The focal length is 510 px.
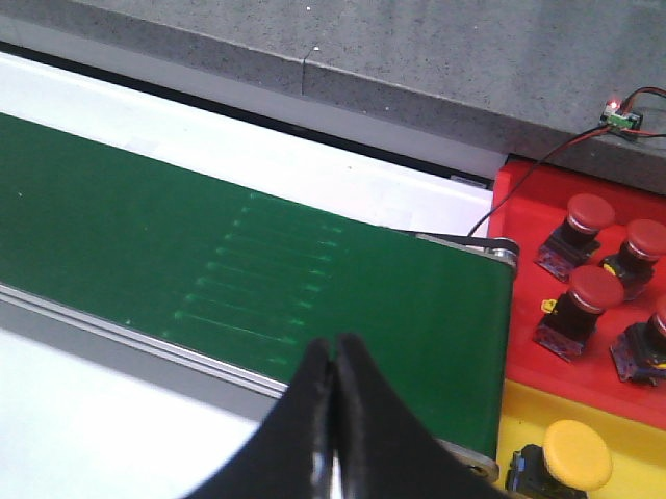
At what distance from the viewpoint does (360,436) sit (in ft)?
0.244

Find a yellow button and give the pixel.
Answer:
(571,453)

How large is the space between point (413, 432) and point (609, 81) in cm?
56.6

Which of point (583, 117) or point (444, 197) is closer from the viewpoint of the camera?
point (583, 117)

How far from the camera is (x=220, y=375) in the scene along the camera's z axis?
0.318m

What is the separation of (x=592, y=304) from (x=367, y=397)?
0.329 metres

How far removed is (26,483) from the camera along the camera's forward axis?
0.320 meters

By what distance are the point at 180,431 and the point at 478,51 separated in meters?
0.464

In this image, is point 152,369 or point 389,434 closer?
point 389,434

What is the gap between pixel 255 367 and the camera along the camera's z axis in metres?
0.311

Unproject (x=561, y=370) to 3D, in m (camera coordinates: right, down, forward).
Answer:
(0.182, 0.104, 0.405)

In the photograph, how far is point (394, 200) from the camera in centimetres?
52.2

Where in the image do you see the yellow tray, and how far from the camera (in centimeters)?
(635, 437), 35.5 centimeters

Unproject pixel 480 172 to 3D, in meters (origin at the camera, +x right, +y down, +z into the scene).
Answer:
(0.159, -0.069, 0.541)

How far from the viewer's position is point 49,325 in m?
0.391

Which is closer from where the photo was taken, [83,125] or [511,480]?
[511,480]

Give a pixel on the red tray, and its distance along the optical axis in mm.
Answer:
(597, 374), 405 mm

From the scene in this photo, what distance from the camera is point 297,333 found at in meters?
0.330

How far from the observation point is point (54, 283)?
0.338m

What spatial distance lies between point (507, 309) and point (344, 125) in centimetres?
28.1
